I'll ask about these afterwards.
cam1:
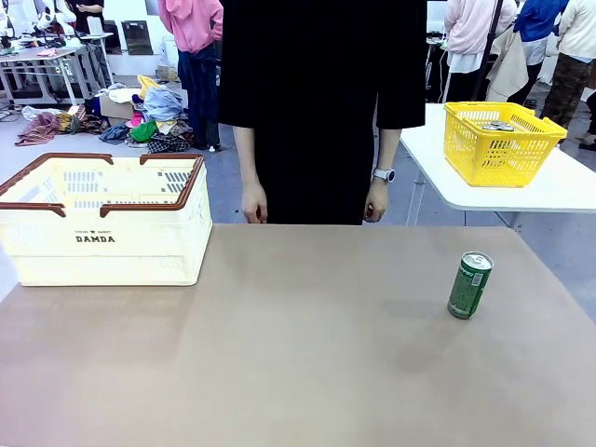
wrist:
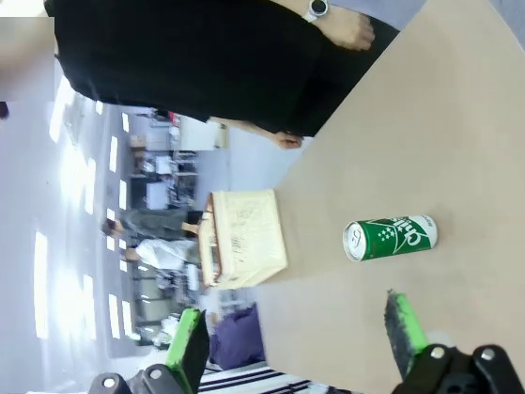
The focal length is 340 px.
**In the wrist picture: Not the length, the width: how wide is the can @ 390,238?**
The real width of the can @ 390,238 is roughly 51 millimetres.

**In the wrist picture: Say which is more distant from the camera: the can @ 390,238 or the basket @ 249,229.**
Comparing the can @ 390,238 with the basket @ 249,229, the object at greater depth is the basket.

